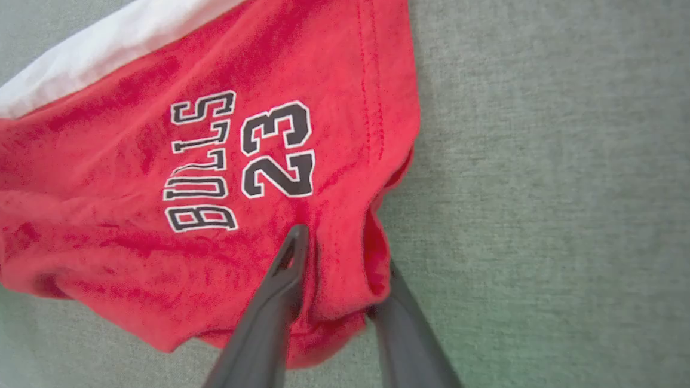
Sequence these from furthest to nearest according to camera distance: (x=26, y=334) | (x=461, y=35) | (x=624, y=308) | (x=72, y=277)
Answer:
1. (x=26, y=334)
2. (x=72, y=277)
3. (x=461, y=35)
4. (x=624, y=308)

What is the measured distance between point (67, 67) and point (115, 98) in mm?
30

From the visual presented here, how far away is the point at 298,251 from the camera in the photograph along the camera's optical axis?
0.288ft

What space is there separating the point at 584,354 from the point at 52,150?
0.244m

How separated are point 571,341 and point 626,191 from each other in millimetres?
48

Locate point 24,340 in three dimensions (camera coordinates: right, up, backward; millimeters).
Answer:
(-209, -96, -174)

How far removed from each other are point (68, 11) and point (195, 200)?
20.3cm

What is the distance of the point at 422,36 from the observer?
0.111 m

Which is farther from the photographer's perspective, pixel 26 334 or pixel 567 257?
pixel 26 334

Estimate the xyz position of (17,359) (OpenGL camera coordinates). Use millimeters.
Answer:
(-219, -111, -176)

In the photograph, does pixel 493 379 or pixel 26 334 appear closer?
pixel 493 379

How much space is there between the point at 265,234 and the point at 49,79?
143 mm

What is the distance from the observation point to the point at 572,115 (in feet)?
0.310

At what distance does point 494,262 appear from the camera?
9.6cm

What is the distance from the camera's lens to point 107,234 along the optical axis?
12.6 cm

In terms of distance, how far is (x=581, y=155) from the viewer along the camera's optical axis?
9.3cm

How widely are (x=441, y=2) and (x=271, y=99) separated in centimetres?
7.4

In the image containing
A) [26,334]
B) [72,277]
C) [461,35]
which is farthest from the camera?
[26,334]

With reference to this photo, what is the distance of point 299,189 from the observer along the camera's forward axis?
10.6cm

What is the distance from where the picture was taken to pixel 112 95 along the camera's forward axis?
134 millimetres

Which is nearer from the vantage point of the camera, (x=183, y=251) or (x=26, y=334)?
(x=183, y=251)

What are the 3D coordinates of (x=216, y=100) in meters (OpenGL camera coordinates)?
(-0.054, 0.039, -0.121)

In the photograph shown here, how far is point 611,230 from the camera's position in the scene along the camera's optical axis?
0.292 ft
